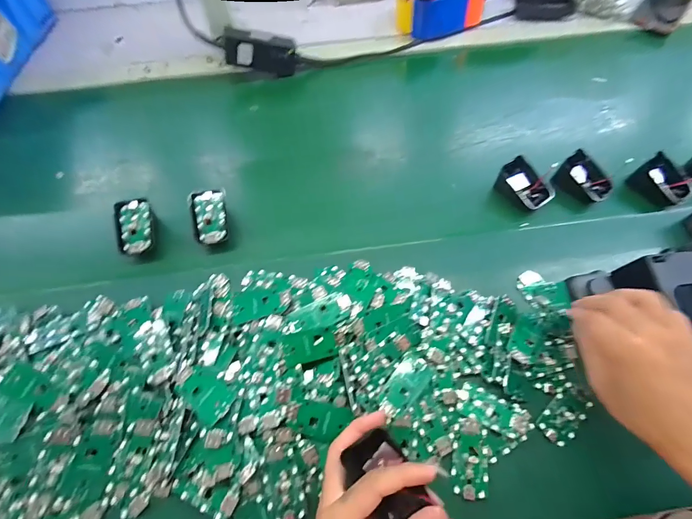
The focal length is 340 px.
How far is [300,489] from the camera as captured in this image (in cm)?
30.0

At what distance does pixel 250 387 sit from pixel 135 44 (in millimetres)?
754

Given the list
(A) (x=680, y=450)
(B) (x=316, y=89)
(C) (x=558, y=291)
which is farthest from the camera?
(B) (x=316, y=89)

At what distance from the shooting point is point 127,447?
31.1 centimetres

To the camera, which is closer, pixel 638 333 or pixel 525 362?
pixel 638 333

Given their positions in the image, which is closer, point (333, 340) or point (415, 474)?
point (415, 474)

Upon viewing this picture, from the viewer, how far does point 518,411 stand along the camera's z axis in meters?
0.332

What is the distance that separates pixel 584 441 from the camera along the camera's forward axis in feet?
1.046

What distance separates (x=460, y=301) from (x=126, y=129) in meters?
0.580

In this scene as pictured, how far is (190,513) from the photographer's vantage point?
0.986 ft

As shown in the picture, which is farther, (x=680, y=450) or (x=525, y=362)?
(x=525, y=362)

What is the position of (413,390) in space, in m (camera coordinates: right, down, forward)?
(0.066, 0.127, 0.329)

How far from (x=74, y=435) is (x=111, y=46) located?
773mm

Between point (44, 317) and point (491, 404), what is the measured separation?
1.559 feet

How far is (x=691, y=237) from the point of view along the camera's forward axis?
416 millimetres

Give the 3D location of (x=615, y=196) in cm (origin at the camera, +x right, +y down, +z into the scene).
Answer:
(36.5, -8.5, 46.0)

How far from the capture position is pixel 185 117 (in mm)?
585

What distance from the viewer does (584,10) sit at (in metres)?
0.673

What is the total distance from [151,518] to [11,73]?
774mm

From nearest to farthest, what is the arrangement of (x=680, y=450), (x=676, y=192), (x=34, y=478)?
1. (x=680, y=450)
2. (x=34, y=478)
3. (x=676, y=192)

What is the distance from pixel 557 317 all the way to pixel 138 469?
17.28 inches

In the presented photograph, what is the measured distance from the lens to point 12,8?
63.3cm

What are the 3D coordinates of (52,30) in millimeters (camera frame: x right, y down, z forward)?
(-621, -485, 720)
